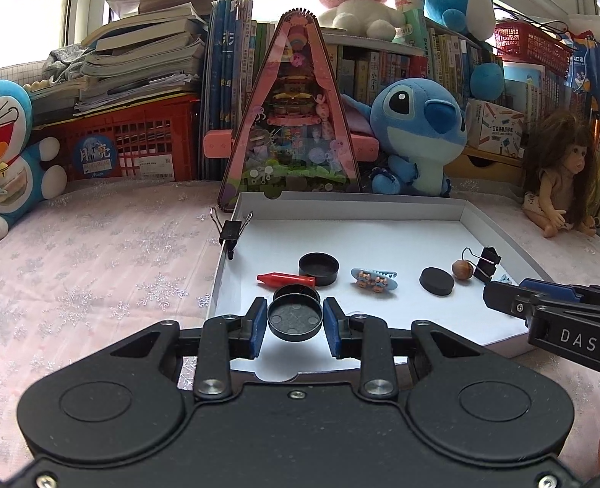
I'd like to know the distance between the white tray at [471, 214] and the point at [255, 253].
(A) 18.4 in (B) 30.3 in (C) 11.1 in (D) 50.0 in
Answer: C
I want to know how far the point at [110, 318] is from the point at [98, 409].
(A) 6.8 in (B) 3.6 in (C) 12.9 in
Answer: A
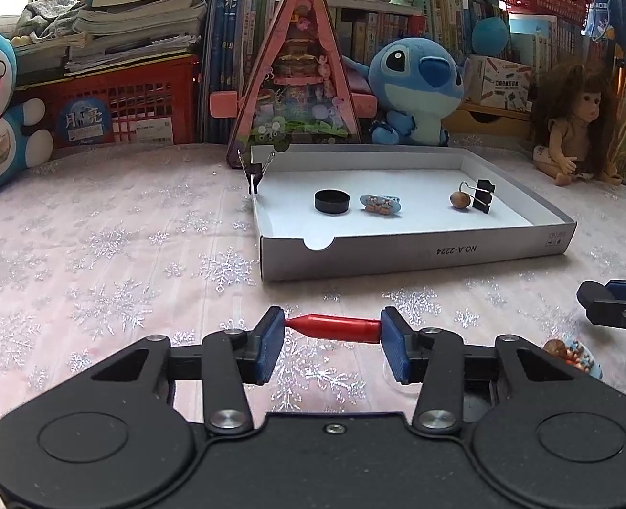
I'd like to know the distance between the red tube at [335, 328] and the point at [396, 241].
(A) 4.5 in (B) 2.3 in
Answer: A
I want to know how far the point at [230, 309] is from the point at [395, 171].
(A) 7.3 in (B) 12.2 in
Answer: B
